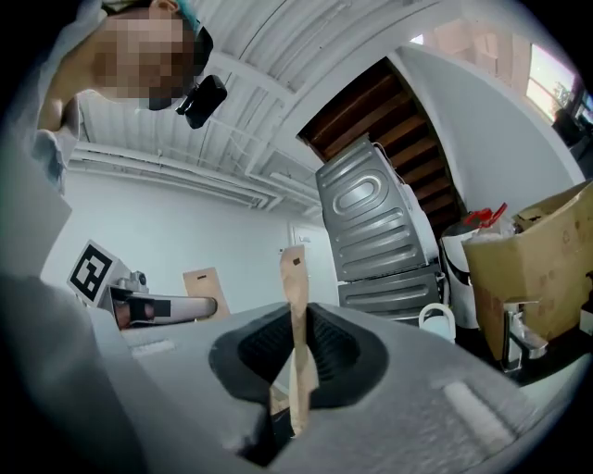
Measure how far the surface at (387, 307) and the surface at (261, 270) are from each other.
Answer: Looks like 1814 mm.
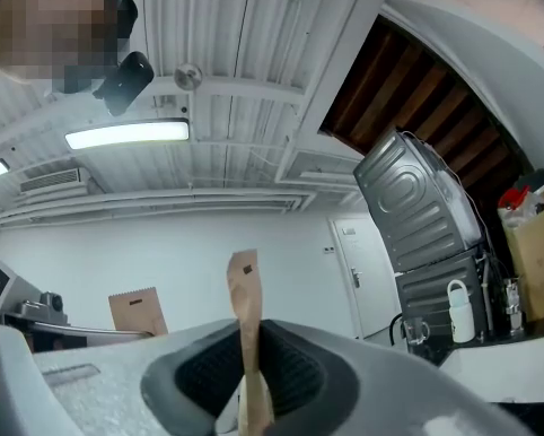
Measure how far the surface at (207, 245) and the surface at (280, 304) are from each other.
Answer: Looks like 1276 mm.
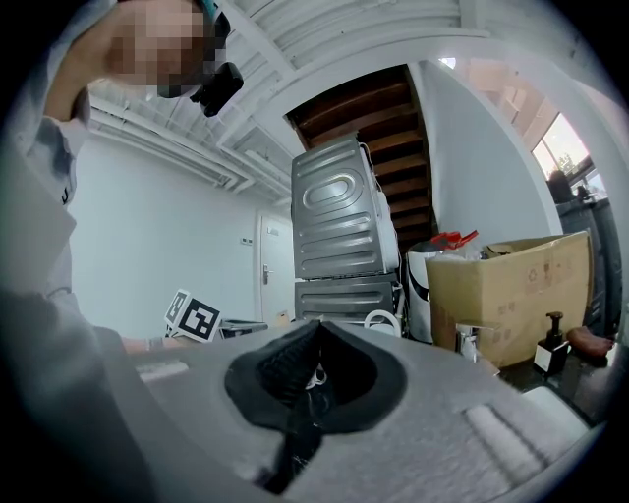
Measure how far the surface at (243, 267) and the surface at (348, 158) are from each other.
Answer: Looks like 2018 mm.
